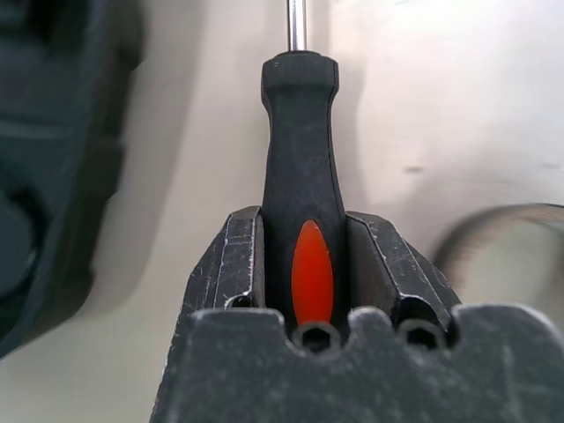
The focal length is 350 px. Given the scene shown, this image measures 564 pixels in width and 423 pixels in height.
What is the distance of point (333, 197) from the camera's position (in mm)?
89

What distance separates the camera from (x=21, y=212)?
0.351 feet

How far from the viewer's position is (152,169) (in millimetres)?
115

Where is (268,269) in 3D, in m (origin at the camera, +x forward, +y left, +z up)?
(0.086, 0.002, -0.014)

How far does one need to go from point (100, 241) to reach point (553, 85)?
0.15 m

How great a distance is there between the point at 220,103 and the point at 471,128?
0.08 metres

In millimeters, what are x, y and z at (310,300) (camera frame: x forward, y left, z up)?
(83, -8, -21)

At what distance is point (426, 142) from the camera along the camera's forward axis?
0.369ft

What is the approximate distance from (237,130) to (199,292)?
0.214 feet

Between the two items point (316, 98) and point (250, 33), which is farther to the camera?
point (250, 33)

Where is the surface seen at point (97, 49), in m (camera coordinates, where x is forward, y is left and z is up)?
(0.094, 0.049, 0.044)

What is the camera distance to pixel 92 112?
9.6 cm

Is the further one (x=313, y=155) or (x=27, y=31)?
(x=27, y=31)

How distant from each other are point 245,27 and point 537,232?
11.2 cm

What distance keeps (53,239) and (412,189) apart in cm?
10.9

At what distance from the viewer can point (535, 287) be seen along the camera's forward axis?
0.10 metres

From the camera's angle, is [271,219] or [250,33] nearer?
[271,219]

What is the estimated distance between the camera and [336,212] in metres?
0.09

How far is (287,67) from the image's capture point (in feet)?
0.30

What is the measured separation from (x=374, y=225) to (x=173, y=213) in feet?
0.22

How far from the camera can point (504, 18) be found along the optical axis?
0.11m
